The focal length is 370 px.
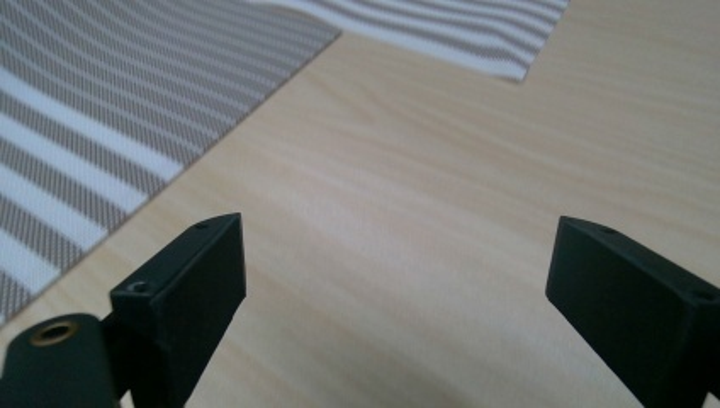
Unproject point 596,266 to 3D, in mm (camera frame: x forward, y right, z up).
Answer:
(79, 51, -13)

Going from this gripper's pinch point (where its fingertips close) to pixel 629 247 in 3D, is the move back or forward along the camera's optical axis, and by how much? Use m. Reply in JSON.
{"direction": "back", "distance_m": 0.037}

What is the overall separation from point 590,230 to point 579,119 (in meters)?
0.15

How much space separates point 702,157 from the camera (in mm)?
191

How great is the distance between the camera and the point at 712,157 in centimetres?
19.1

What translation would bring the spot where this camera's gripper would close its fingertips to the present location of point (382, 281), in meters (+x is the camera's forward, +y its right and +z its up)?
(0.039, 0.001, -0.025)

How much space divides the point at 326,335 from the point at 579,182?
0.14m

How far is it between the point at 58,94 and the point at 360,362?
234 millimetres

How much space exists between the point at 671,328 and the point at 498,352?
79 millimetres

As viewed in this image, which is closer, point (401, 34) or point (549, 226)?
point (549, 226)

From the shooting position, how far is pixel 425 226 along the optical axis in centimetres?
16.7

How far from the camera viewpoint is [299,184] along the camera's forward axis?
0.595ft

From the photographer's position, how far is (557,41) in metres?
0.26

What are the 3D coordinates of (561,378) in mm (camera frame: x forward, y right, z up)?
(129, 71, -62)

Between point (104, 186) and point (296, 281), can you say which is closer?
point (296, 281)

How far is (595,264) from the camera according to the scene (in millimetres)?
80

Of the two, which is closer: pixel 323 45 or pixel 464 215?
pixel 464 215

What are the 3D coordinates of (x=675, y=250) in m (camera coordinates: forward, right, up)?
(0.158, 0.136, -0.020)

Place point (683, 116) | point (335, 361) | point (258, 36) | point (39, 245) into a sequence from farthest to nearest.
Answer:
point (258, 36)
point (683, 116)
point (39, 245)
point (335, 361)

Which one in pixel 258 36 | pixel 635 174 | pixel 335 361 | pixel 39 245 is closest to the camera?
pixel 335 361

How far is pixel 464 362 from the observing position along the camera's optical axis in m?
0.13

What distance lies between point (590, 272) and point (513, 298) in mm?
70

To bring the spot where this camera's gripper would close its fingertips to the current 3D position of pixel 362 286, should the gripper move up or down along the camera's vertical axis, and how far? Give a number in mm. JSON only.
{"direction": "down", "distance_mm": 27}

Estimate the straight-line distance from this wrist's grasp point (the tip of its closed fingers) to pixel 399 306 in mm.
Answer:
48

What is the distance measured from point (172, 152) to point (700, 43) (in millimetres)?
350

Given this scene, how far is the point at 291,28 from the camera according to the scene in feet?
0.87

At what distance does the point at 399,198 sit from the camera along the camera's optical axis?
17.6 centimetres
